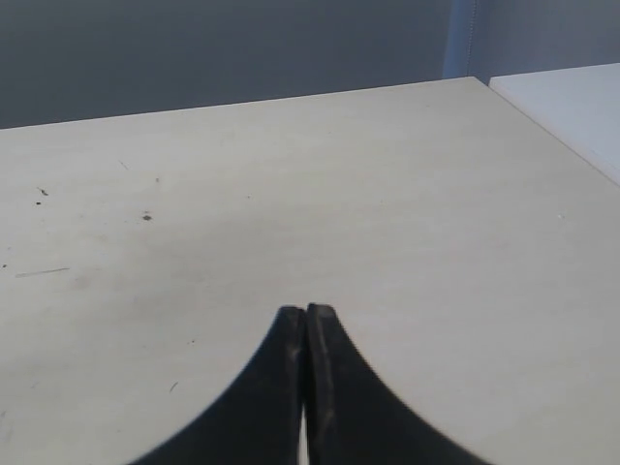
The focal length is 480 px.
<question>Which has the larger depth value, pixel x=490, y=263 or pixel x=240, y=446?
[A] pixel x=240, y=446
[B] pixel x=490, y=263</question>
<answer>[B]</answer>
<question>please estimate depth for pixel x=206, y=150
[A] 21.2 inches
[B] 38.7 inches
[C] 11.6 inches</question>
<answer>[A]</answer>
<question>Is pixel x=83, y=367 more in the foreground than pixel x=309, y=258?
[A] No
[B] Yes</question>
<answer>[B]</answer>
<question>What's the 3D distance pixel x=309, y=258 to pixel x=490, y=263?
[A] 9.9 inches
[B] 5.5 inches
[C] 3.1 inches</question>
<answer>[B]</answer>
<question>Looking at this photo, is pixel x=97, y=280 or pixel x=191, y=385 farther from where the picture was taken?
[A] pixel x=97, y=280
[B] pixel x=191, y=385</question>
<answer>[A]</answer>
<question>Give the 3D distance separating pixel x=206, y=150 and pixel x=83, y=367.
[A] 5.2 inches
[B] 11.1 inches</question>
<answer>[B]</answer>
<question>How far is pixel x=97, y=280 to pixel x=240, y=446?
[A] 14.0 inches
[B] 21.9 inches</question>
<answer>[A]</answer>
